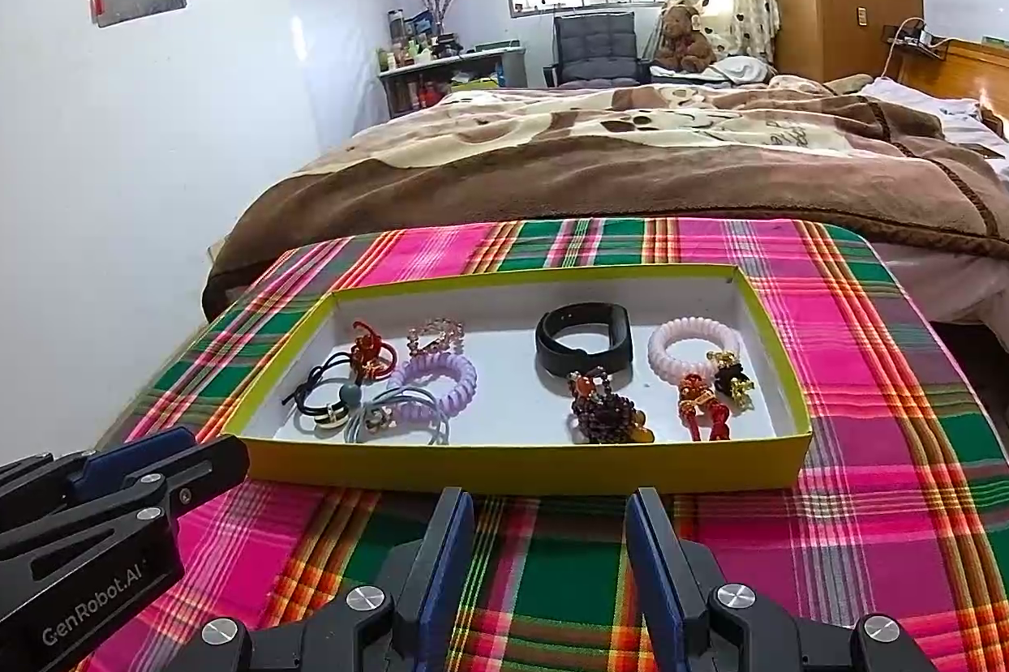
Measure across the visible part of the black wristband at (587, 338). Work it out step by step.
Physical span ≈ 5.2 cm
Edges: (536, 342), (631, 335)
Span in the image = sqrt((631 - 536)^2 + (342 - 335)^2) = 95 px
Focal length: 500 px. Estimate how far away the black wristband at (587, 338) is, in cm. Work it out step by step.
Depth = focal length * physical span / span in the image = 500 * 5.2 / 95 = 27.4 cm
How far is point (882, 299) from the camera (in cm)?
30.1
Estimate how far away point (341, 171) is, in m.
0.85
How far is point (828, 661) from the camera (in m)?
0.06
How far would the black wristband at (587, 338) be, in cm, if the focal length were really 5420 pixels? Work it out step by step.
Depth = focal length * physical span / span in the image = 5420 * 5.2 / 95 = 296.7 cm
